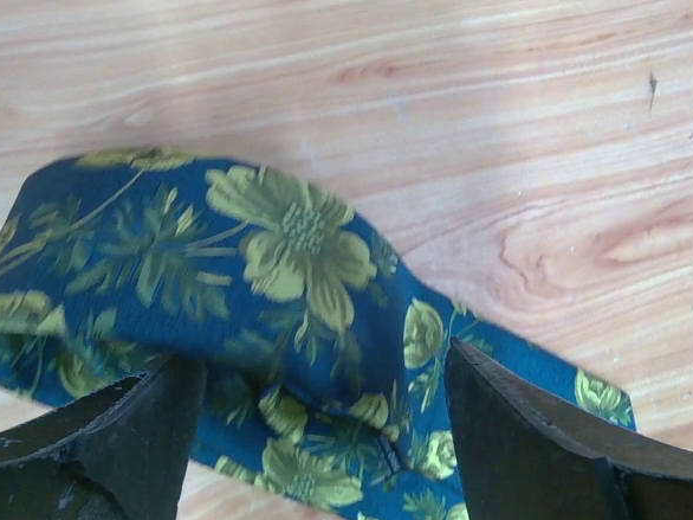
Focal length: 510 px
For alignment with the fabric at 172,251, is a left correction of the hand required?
yes
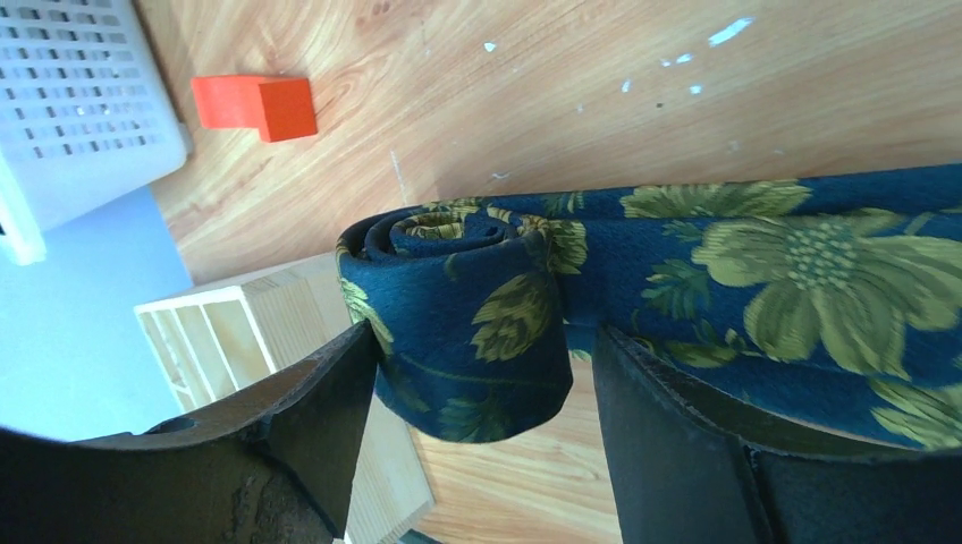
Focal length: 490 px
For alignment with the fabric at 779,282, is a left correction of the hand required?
no
